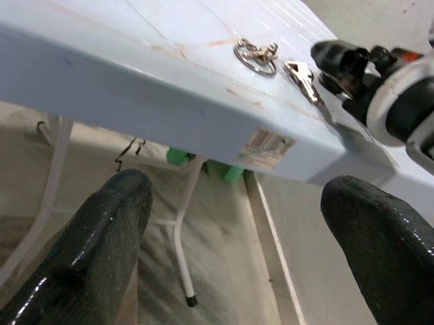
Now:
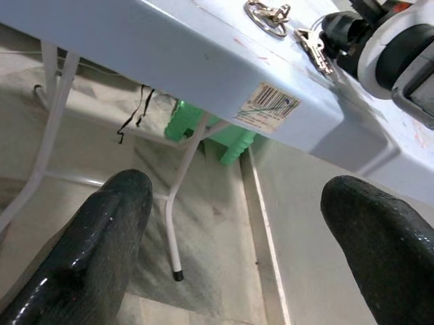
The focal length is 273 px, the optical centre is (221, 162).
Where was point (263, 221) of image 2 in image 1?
[272, 237]
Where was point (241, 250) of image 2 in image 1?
[253, 268]
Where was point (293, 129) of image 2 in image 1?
[292, 165]
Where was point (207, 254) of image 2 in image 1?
[219, 276]
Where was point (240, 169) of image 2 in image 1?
[244, 185]
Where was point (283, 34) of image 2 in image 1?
[274, 71]
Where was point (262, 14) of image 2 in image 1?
[252, 55]
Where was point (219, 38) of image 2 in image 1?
[212, 93]
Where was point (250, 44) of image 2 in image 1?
[242, 90]
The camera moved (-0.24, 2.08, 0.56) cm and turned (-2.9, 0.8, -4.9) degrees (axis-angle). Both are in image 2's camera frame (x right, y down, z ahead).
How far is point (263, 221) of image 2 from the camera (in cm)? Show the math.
Match in image 1: (272, 237)
Lens distortion: small
Without the rotation = (272, 237) rotated by (2.9, -0.8, 4.9) degrees = (262, 226)
Disparity in y = 226 - 221 = 5 px, too small to triangulate
Estimated depth ≈ 99.6 cm
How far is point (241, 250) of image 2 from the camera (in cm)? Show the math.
Match in image 1: (253, 268)
Lens distortion: small
Without the rotation = (253, 268) rotated by (2.9, -0.8, 4.9) degrees = (240, 254)
Disparity in y = 254 - 250 = 4 px, too small to triangulate
Estimated depth ≈ 96.1 cm
